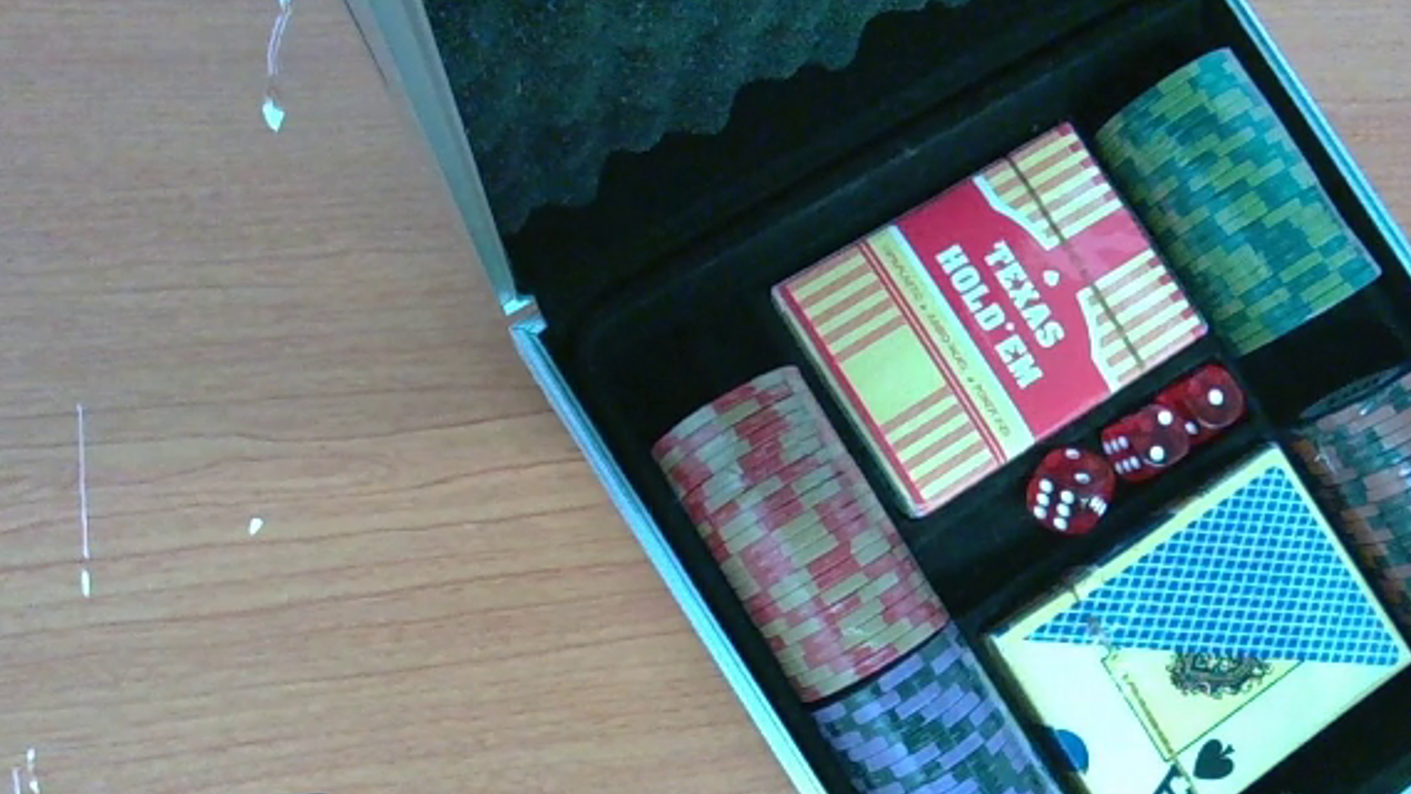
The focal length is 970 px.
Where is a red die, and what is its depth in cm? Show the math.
Location: (1074, 480)
Opposite edges: (1034, 471), (1107, 508)
Size in the image = sqrt((1107 - 1034)**2 + (508 - 471)**2) = 82 px
Physical size ~ 2.1 cm
Distance from the camera = focal length * physical size / size in the image = 970 * 2.1 / 82 = 24.8 cm
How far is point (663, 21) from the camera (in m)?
0.153
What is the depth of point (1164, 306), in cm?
24.4
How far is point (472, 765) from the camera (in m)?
0.234
